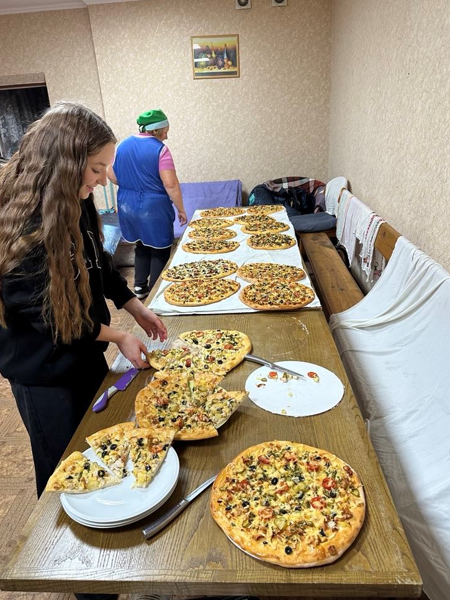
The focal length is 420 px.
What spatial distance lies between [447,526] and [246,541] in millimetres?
658

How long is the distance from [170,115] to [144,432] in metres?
4.99

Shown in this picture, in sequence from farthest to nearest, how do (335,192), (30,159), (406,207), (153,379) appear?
(335,192)
(406,207)
(153,379)
(30,159)

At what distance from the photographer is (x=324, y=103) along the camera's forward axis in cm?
512

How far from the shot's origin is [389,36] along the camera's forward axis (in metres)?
2.69

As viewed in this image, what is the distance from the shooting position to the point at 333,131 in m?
4.89

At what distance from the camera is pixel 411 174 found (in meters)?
2.34

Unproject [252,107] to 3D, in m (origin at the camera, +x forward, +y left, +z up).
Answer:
(5.17, -0.34, 2.35)

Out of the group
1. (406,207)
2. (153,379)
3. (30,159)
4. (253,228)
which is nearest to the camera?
(30,159)

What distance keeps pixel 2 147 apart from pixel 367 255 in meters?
5.17

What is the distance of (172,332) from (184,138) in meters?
4.30

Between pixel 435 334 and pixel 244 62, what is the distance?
445cm

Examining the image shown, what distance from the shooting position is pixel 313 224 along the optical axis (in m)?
4.07

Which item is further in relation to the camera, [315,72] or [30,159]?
[315,72]

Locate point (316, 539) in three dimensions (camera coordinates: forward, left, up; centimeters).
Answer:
(78, -17, -45)

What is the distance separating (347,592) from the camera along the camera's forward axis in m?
0.73

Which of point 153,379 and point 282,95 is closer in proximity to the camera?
point 153,379

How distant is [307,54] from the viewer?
494 centimetres

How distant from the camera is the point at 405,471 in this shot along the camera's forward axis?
52.7 inches

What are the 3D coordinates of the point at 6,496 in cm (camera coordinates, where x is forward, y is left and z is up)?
(192, 100, -90)

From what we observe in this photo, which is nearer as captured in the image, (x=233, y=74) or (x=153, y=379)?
(x=153, y=379)

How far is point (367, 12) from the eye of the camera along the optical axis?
3.26m

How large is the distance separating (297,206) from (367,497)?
4.49m
